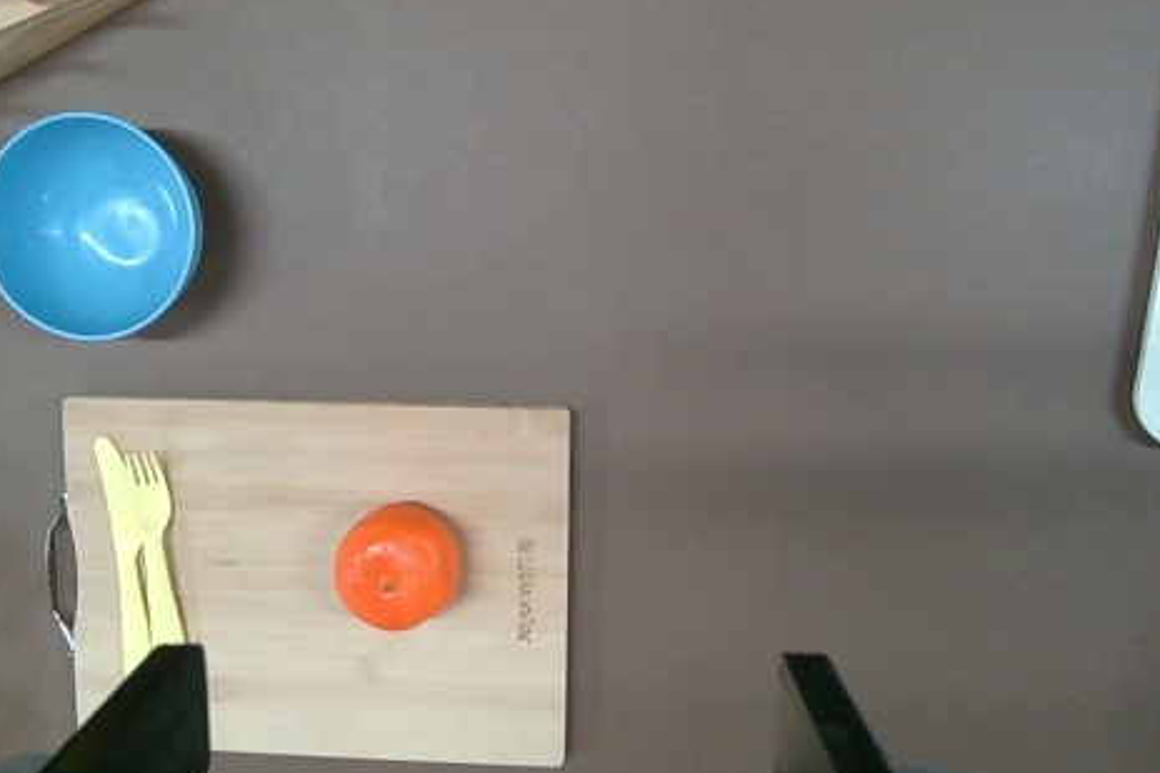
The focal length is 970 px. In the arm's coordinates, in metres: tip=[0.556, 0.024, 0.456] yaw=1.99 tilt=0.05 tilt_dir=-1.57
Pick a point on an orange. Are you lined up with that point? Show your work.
Orange: pixel (401, 561)
Going straight down, the gripper lands at: (576, 390)
Gap right in the picture: about -0.102 m
Gap up in the picture: about -0.092 m
Picture right, in the arm's axes = (cos(yaw), sin(yaw)) = (cos(1.99), sin(1.99)) = (-0.407, 0.913)
Picture up, in the arm's axes = (-sin(yaw), cos(yaw)) = (-0.913, -0.407)
Move = gap right * picture right + gap up * picture up = -0.102 * (-0.407, 0.913) + (-0.092) * (-0.913, -0.407) = (0.126, -0.056) m
Goal = tip + move = (0.556, 0.024) + (0.126, -0.056) = (0.682, -0.032) m
Length of the move = sqrt(0.126^2 + (-0.056)^2) = 0.138 m
Lined up (within 0.02 m)? 0.138 >= 0.02, so no
